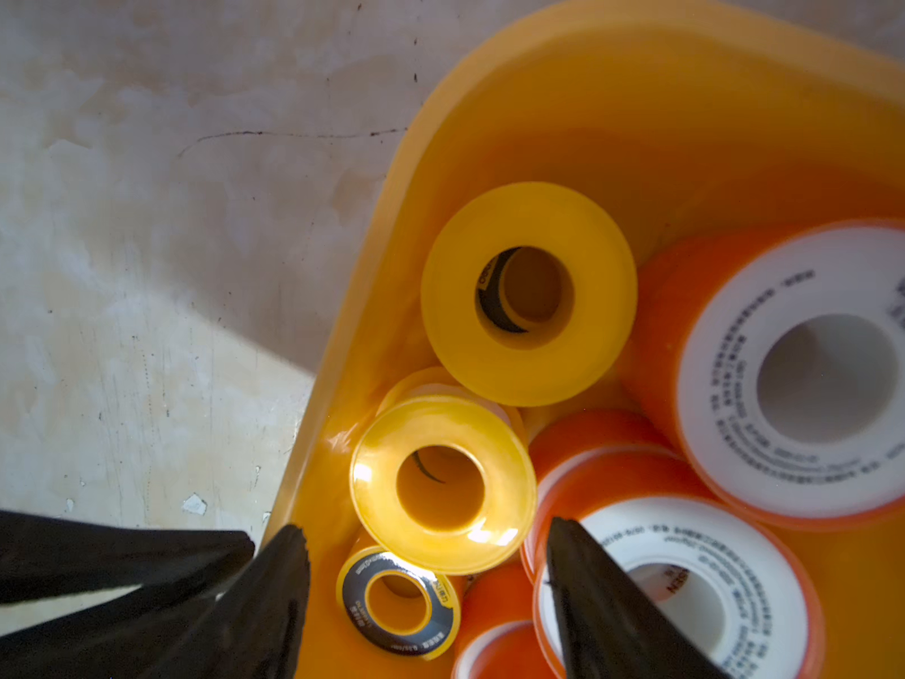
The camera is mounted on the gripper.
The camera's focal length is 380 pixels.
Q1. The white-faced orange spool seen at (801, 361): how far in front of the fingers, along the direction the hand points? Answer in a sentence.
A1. The fingertips would come level with the white-faced orange spool seen at (801, 361) after a forward move of 29 millimetres.

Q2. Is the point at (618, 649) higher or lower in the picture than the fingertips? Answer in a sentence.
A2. The point at (618, 649) is lower in the picture.

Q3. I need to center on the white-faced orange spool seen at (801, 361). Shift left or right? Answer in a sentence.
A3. With respect to the fingers, the white-faced orange spool seen at (801, 361) is located on the right.

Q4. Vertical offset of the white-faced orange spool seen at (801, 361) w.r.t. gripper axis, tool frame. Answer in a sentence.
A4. The up/down move of the end effector in its own frame that lines it up with the white-faced orange spool seen at (801, 361) is 33 millimetres up.

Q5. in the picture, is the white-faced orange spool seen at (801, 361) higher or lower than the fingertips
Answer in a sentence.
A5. The white-faced orange spool seen at (801, 361) is higher in the picture.

